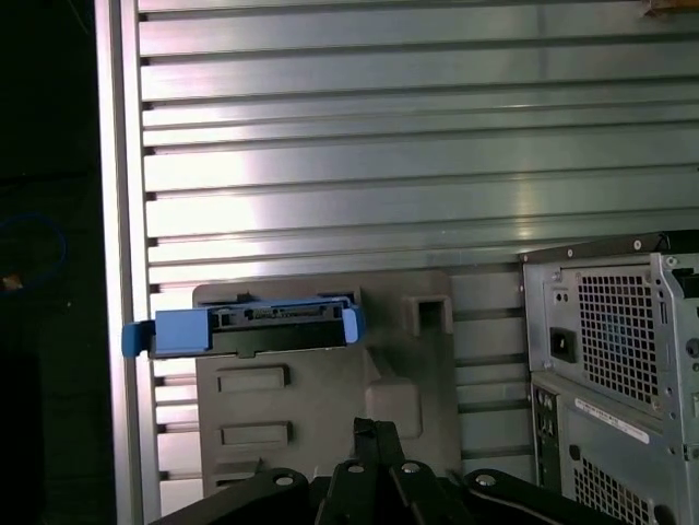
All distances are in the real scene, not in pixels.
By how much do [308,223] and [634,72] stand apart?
324 millimetres

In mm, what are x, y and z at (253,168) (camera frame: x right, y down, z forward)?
(-83, -86, 375)

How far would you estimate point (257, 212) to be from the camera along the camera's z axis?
14.70 inches

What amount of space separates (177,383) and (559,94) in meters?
0.421

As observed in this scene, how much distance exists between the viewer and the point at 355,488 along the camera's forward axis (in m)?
0.099

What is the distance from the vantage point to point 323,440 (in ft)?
1.185

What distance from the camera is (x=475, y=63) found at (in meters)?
0.382

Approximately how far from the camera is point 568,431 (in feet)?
1.005

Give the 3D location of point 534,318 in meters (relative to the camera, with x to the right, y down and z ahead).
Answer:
(0.156, 0.043, 0.364)

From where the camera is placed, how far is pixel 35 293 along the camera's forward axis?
116.9 cm

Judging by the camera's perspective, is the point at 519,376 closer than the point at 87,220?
Yes

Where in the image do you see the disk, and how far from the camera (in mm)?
(257, 327), 216 mm

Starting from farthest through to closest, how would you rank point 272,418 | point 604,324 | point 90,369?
point 90,369
point 272,418
point 604,324

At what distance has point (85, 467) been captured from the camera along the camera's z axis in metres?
1.152

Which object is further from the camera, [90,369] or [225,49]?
[90,369]

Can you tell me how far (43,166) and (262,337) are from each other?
1295 mm

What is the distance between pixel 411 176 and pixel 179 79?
0.722 feet

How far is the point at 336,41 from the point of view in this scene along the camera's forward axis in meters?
0.379
